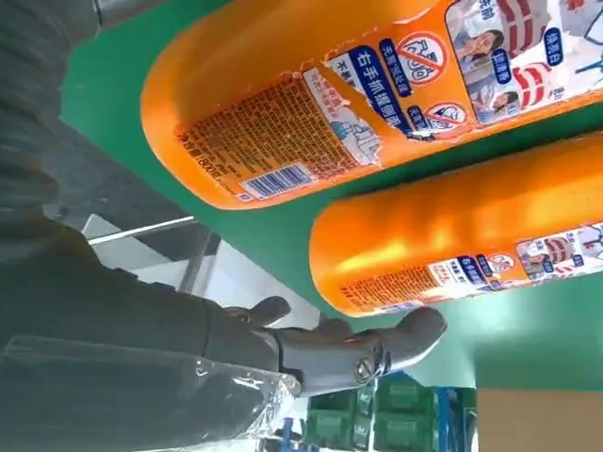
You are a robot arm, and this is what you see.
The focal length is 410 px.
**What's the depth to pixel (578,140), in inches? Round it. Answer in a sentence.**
The camera is separated from pixel (578,140) by 7 inches.

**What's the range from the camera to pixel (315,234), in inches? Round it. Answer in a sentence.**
Looking through the camera, pixel (315,234) is about 11 inches away.

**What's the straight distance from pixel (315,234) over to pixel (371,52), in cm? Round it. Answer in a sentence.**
Between pixel (315,234) and pixel (371,52), the distance is 16 centimetres.

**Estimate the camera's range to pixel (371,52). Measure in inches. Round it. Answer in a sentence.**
The camera is separated from pixel (371,52) by 5 inches.

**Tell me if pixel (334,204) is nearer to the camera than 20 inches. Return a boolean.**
True

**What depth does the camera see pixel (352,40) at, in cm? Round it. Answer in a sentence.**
The estimated depth of pixel (352,40) from the camera is 12 centimetres.

